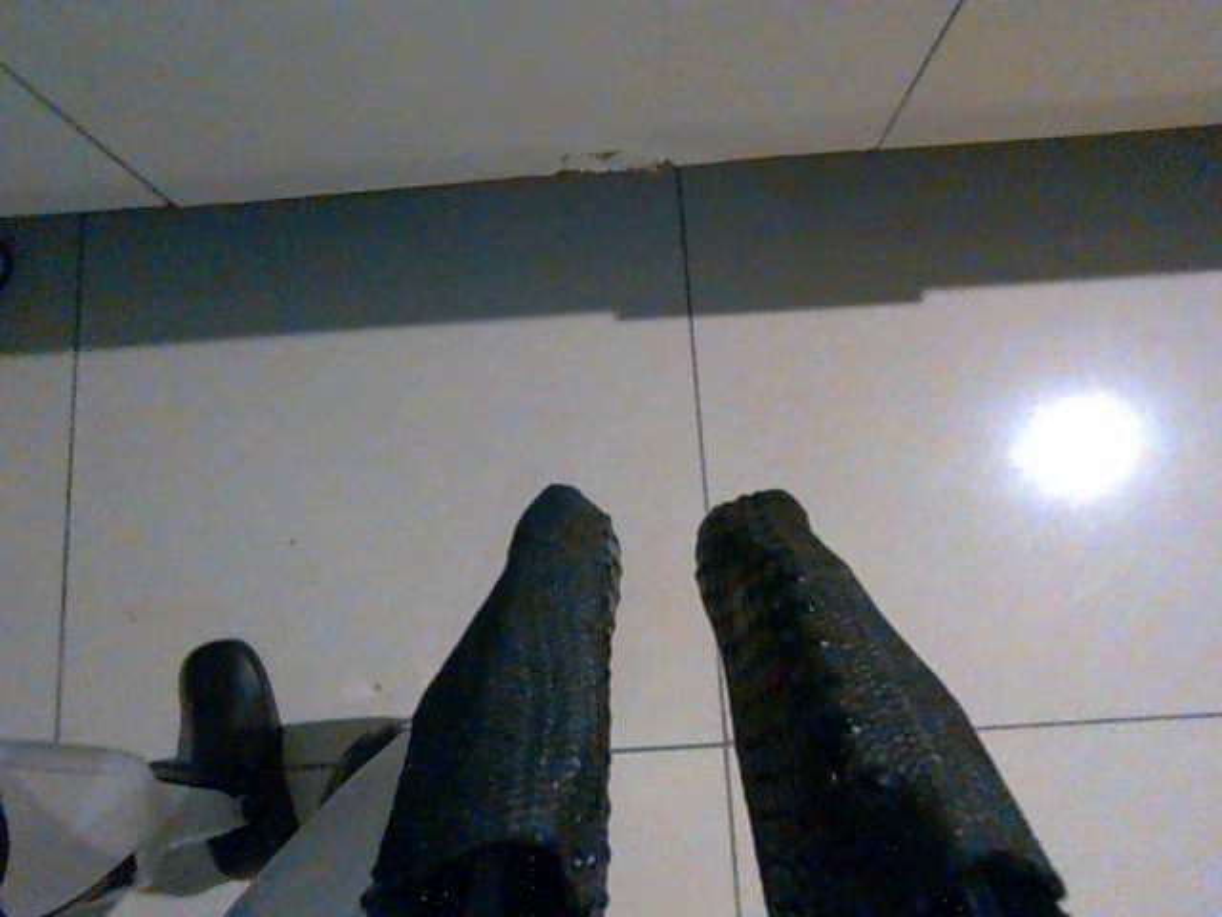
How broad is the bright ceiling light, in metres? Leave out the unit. 0.10
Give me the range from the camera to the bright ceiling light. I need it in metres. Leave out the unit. 0.67
